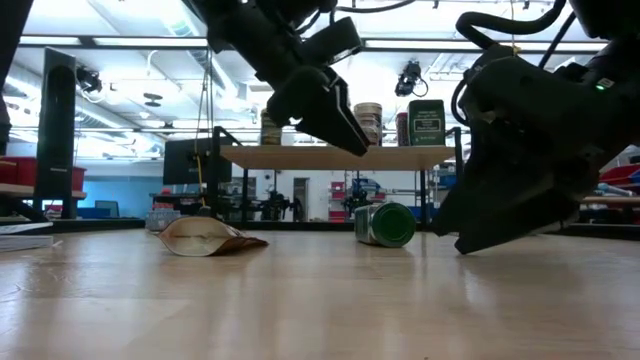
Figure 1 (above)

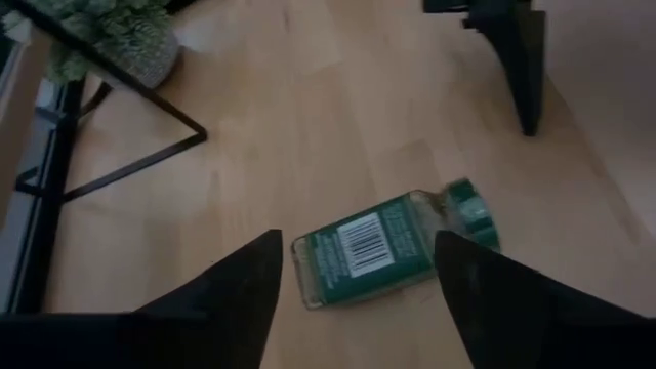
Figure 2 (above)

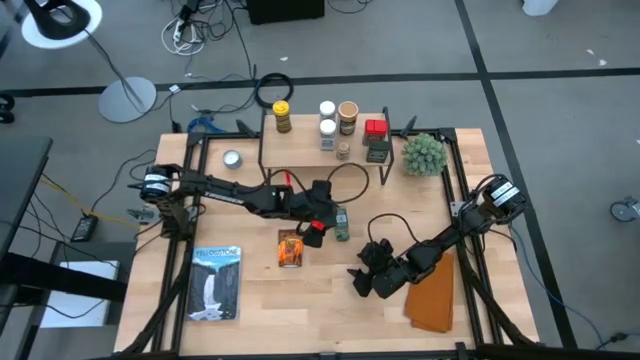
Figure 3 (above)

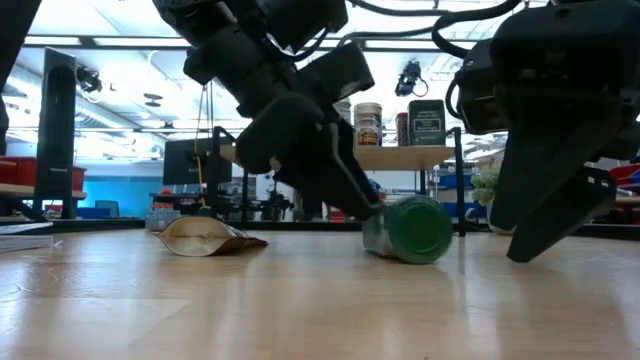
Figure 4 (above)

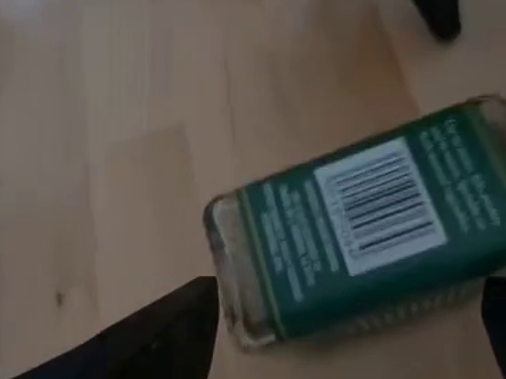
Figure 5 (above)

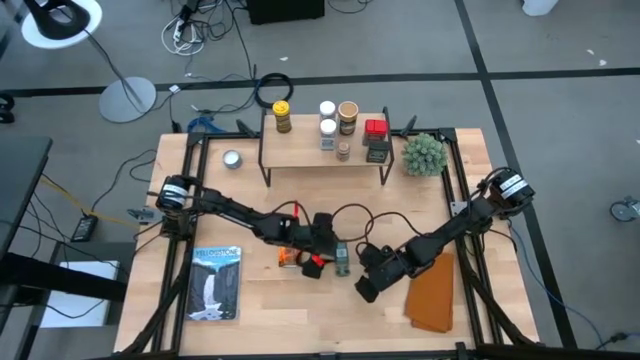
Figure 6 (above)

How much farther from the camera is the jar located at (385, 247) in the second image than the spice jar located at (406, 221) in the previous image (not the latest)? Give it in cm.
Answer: 6.4
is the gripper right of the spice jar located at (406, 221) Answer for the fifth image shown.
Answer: No.
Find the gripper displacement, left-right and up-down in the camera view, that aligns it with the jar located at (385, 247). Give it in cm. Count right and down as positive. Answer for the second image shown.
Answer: (1.7, 3.0)
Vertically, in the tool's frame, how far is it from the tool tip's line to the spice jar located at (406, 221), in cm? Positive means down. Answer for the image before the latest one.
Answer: -1.9
